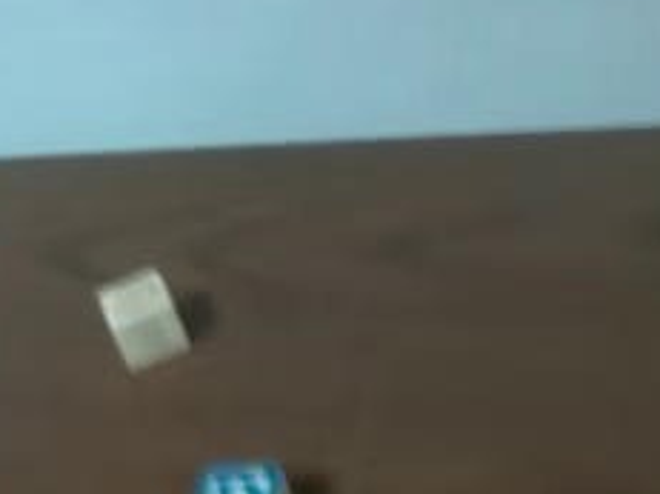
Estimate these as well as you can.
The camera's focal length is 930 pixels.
A string stretched from pixel (312, 386) to pixel (652, 55) would measure 27.2 centimetres.
The scene depth at pixel (652, 55) is 50.8 centimetres.
The image puts pixel (301, 212) at a depth of 50.6 centimetres.
Going straight from pixel (35, 472) to pixel (404, 78) covers 30.3 centimetres.
In this image, the depth of pixel (558, 418) is roughly 35.9 centimetres.
Pixel (312, 386) lies at roughly 40.3 centimetres from the camera.
In this image, the depth of pixel (521, 115) is roughly 54.9 centimetres.
